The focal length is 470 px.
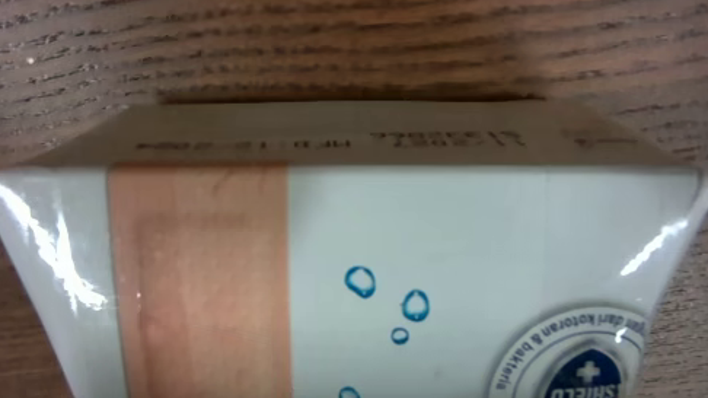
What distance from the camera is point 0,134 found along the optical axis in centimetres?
9.0

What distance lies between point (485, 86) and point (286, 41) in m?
0.04

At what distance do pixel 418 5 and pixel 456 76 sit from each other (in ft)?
0.05

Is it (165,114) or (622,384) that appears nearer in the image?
(622,384)

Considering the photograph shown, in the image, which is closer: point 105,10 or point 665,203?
point 665,203

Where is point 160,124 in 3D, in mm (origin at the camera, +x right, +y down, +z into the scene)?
(-28, -11, 70)

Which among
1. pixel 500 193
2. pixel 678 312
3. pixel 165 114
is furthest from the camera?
pixel 678 312

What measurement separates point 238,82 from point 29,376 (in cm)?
8.7

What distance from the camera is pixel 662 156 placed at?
0.05m

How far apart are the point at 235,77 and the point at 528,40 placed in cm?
5.2

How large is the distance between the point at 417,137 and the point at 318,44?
0.03m

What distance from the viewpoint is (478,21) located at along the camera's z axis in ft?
0.27

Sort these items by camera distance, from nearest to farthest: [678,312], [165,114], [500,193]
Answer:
[500,193], [165,114], [678,312]

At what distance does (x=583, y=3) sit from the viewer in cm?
8.1

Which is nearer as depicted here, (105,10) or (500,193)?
(500,193)

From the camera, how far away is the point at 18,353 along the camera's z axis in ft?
0.35

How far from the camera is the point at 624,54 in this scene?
8.4cm

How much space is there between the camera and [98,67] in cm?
8.5

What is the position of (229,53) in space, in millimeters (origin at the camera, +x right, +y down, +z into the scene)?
(-22, -26, 84)

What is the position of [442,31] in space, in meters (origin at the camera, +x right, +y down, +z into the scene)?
(0.015, -0.029, 0.083)

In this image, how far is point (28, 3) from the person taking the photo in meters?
0.08

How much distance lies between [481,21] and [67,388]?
0.12 meters

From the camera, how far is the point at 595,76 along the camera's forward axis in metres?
0.09
